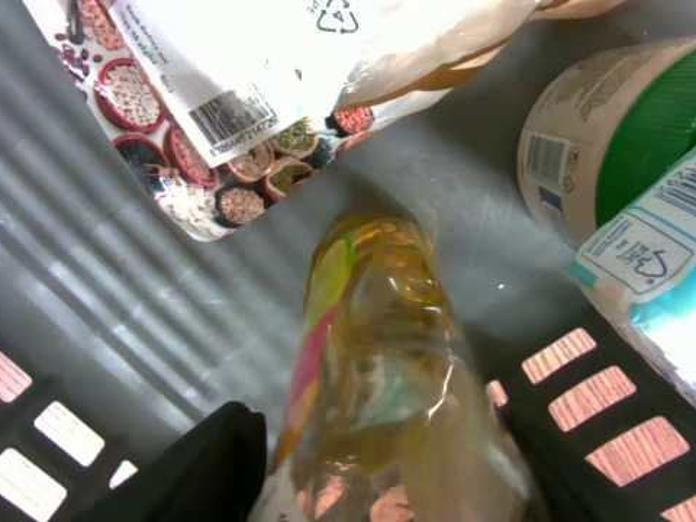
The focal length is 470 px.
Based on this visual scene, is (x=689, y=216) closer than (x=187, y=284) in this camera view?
Yes

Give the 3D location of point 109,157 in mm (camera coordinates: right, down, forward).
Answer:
(-83, -36, 168)

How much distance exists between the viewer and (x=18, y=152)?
0.168 m

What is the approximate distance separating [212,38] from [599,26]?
121mm

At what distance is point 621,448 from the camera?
0.127 meters

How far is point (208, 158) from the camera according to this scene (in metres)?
0.147

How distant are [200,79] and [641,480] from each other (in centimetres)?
15.9

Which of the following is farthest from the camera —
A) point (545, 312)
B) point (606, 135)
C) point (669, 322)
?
point (545, 312)

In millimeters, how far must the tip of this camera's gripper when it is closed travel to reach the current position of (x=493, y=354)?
104

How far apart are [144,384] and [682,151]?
7.86 inches

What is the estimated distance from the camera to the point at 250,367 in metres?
0.197

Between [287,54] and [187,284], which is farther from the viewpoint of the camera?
[187,284]

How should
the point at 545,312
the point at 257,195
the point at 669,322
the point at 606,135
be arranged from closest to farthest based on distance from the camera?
the point at 669,322
the point at 606,135
the point at 257,195
the point at 545,312

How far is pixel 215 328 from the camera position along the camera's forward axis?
19.1cm

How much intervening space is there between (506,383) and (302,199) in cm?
10.1

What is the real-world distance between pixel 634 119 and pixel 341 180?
0.313 feet

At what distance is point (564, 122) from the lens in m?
0.126

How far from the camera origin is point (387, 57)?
128mm

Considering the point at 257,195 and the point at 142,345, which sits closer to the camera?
the point at 257,195

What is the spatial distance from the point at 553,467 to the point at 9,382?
0.594 ft

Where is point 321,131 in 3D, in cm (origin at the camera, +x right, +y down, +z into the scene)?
(-0.8, -3.9, 14.2)

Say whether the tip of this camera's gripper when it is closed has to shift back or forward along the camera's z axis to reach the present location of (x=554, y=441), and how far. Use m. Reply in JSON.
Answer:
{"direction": "back", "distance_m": 0.021}

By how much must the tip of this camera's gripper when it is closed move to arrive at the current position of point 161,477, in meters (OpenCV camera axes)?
(-0.030, -0.005, -0.030)

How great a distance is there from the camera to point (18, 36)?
0.156m

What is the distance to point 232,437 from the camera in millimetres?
85

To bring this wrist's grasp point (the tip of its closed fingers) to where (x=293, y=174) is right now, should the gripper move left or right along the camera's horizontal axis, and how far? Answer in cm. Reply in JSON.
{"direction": "left", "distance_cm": 2.2}

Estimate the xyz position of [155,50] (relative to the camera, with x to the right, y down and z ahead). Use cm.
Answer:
(-5.2, -5.7, 13.0)
